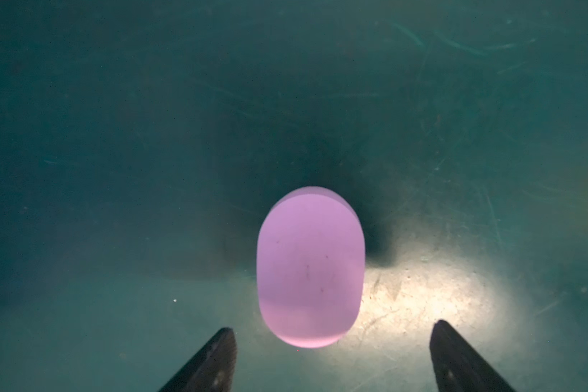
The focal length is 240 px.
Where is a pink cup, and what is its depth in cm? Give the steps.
Pixel: (310, 245)
Opposite edges: (256, 267), (364, 267)
Size in pixels = 364 - 256 = 108 px
Real size ~ 4.1 cm
Distance from the camera = focal length * real size / size in pixels = 240 * 4.1 / 108 = 9.1 cm
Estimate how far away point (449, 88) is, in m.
0.105
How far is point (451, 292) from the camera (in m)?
0.124
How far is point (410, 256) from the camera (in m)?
0.120
